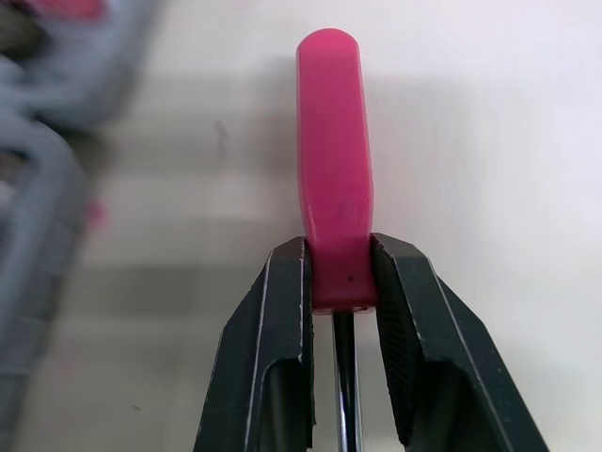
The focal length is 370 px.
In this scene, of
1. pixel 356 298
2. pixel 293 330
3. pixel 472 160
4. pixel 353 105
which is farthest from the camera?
pixel 472 160

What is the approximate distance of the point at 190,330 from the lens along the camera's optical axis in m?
0.103

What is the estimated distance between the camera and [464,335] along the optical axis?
0.061m

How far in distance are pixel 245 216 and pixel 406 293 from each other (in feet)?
0.211

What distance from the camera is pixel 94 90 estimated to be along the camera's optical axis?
4.76 inches

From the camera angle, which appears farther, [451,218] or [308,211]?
[451,218]

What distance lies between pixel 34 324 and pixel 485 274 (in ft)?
0.416

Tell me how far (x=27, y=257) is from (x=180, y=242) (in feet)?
0.129

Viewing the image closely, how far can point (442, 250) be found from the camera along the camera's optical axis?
0.112m

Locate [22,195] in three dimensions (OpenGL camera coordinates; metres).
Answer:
(-0.077, 0.009, -0.100)

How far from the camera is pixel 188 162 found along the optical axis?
126 mm

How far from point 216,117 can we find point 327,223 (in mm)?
69

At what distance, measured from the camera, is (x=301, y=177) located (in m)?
0.098

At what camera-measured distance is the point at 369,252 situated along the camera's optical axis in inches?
3.48

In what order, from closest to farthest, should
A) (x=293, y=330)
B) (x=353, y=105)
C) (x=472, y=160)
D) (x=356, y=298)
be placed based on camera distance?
(x=293, y=330)
(x=356, y=298)
(x=353, y=105)
(x=472, y=160)

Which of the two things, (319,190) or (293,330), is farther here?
(319,190)

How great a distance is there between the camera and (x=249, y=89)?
0.138 m

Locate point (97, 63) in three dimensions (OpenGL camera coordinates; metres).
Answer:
(-0.070, 0.056, -0.124)

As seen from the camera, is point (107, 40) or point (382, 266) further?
point (107, 40)

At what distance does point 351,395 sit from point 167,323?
2.19 inches

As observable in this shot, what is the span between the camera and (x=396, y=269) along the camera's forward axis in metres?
0.072

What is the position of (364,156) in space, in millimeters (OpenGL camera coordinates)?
(17, 19, -98)
